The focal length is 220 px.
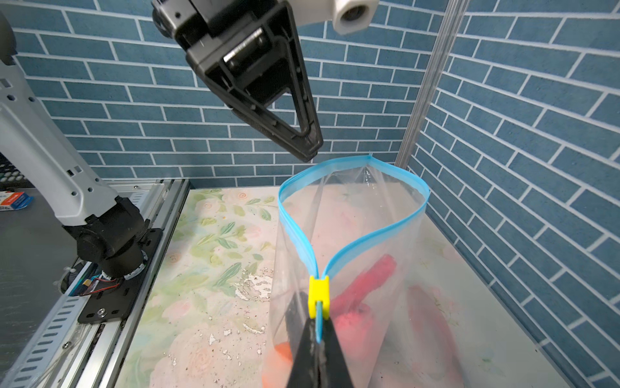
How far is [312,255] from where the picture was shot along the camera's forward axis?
117 millimetres

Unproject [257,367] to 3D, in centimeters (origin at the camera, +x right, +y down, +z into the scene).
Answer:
(-9.2, 24.1, 34.3)

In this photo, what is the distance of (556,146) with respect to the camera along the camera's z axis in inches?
15.58

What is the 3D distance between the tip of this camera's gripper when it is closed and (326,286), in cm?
1.7

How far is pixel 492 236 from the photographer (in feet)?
1.693

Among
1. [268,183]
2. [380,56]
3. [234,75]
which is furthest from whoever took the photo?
[268,183]

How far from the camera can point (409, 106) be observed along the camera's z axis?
2.296 ft

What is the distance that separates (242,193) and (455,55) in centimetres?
69.2

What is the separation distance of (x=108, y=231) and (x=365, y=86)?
2.157 feet

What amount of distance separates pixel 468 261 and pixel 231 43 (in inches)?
26.67

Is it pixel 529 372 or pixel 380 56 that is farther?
pixel 380 56

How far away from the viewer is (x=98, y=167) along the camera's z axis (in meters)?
0.608

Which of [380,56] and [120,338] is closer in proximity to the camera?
[120,338]

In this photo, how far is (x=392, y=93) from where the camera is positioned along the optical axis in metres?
0.663

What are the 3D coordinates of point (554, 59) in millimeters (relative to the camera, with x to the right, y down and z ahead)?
(429, -243, 393)

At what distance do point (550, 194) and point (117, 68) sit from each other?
36.60 inches

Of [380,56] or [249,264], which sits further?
[380,56]

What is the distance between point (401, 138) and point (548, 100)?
1.256 ft

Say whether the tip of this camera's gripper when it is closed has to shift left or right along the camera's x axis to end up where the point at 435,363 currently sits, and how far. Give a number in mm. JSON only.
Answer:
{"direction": "right", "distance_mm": 206}

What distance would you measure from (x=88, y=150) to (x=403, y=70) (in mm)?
885

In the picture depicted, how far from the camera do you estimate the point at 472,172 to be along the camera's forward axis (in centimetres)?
55.7

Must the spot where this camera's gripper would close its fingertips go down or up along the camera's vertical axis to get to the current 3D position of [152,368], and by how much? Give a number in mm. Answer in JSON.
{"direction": "down", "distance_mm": 183}

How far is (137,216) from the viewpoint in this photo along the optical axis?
38.8 cm

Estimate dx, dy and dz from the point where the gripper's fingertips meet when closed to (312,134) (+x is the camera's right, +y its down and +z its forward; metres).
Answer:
(-0.001, -0.100, 0.074)

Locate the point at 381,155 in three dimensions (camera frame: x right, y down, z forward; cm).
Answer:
(24.0, -16.1, 78.8)

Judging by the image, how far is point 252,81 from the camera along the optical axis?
135 mm

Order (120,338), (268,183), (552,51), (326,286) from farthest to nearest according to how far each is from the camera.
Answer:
(268,183), (552,51), (120,338), (326,286)
